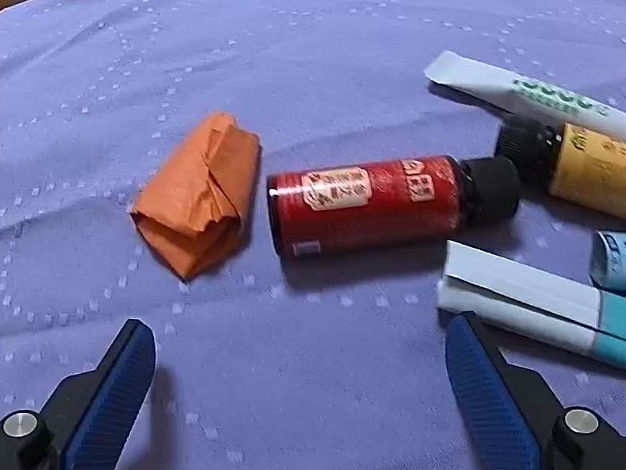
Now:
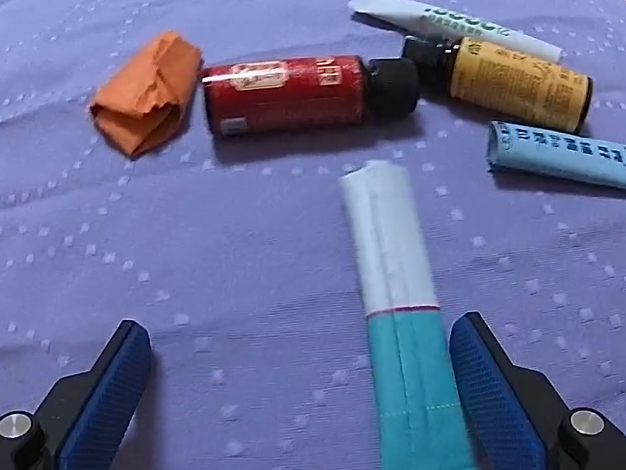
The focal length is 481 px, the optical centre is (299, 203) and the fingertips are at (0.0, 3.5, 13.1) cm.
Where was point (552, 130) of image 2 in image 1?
out of view
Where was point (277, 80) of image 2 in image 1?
[359, 196]
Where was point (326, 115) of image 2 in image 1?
[415, 232]
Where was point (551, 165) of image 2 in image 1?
out of view
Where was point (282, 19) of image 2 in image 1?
[351, 89]
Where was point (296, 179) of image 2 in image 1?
[382, 313]
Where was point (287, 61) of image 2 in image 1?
[369, 167]
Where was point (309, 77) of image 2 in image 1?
[398, 191]
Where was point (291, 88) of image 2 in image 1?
[376, 205]
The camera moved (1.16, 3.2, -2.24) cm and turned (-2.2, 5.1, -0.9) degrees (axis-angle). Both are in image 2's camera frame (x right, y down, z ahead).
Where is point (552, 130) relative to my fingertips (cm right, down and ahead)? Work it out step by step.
Match in image 1: out of view, so can't triangulate
Estimated depth: about 14.8 cm
Right of the camera: about 8.7 cm
Down from the camera: about -2.5 cm
Offset = (right, down, depth) - fingertips = (8.7, -2.5, 14.8) - (0.0, 3.5, 13.1) = (8.7, -6.0, 1.7) cm
Between the fingers? no
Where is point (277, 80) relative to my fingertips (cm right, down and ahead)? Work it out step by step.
Match in image 1: (359, 196)
Lens distortion: small
Without the rotation = (359, 196) rotated by (2.2, -5.1, 0.9) degrees = (316, 178)
Shift in y = 178 - 80 = 98 px
Pixels from centre = 178 - 203 = -25 px
Depth = (focal length * move down - pixels from centre * move ahead) / shift = (481 * 3.2 - (-25) * (-2.24)) / 98 = (1539.2 - 56) / 98 = 1483.2 / 98 = 15.1 cm
Right of the camera = (x - centre x) * depth / focal length = (277 - 299) * 15.1 / 481 = -0.7 cm
Down from the camera = (y - centre y) * depth / focal length = (80 - 203) * 15.1 / 481 = -3.9 cm
Offset = (right, down, depth) - fingertips = (-0.7, -3.9, 15.1) - (0.0, 3.5, 13.1) = (-0.7, -7.4, 2.0) cm
Between the fingers? no
